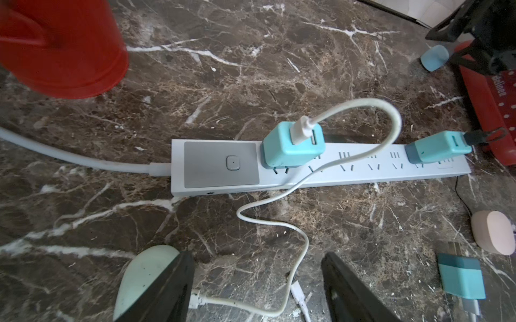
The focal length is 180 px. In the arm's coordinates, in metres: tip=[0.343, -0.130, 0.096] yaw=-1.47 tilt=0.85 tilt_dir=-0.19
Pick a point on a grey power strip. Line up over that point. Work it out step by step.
Grey power strip: pixel (348, 172)
Spot straight below the gripper: (227, 247)
Offset right in the image: about 0.128 m
Offset up in the image: about 0.071 m
Image right, in the arm's axes = (cos(yaw), sin(yaw)) = (cos(-1.47), sin(-1.47)) = (0.101, -0.995)
Image up, in the arm's axes = (-sin(yaw), cos(yaw)) = (0.995, 0.101)
Move = offset right * image right + offset up * image up = 0.128 * (0.101, -0.995) + 0.071 * (0.995, 0.101) = (0.084, -0.120) m
Target = tip + move = (0.343, -0.130) + (0.084, -0.120) = (0.427, -0.250) m
Distance to move = sqrt(0.084^2 + (-0.120)^2) = 0.146 m
Already lined up (within 0.02 m)? 0.146 >= 0.02, so no
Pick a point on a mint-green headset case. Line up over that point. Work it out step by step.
Mint-green headset case: pixel (145, 275)
Spot straight below the gripper: (227, 247)
Offset right in the image: about -0.062 m
Offset up in the image: about -0.013 m
Image right, in the arm's axes = (cos(yaw), sin(yaw)) = (cos(-1.47), sin(-1.47)) = (0.101, -0.995)
Image up, in the arm's axes = (-sin(yaw), cos(yaw)) = (0.995, 0.101)
Move = offset right * image right + offset up * image up = -0.062 * (0.101, -0.995) + (-0.013) * (0.995, 0.101) = (-0.019, 0.060) m
Target = tip + move = (0.343, -0.130) + (-0.019, 0.060) = (0.324, -0.070) m
Distance to move = sqrt((-0.019)^2 + 0.060^2) = 0.063 m
Already lined up (within 0.02 m)? 0.063 >= 0.02, so no
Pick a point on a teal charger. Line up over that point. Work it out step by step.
Teal charger: pixel (290, 147)
Spot straight below the gripper: (227, 247)
Offset right in the image: about 0.029 m
Offset up in the image: about 0.069 m
Image right, in the arm's axes = (cos(yaw), sin(yaw)) = (cos(-1.47), sin(-1.47)) = (0.101, -0.995)
Image up, in the arm's axes = (-sin(yaw), cos(yaw)) = (0.995, 0.101)
Move = offset right * image right + offset up * image up = 0.029 * (0.101, -0.995) + 0.069 * (0.995, 0.101) = (0.072, -0.022) m
Target = tip + move = (0.343, -0.130) + (0.072, -0.022) = (0.415, -0.152) m
Distance to move = sqrt(0.072^2 + (-0.022)^2) = 0.075 m
Already lined up (within 0.02 m)? 0.075 >= 0.02, so no
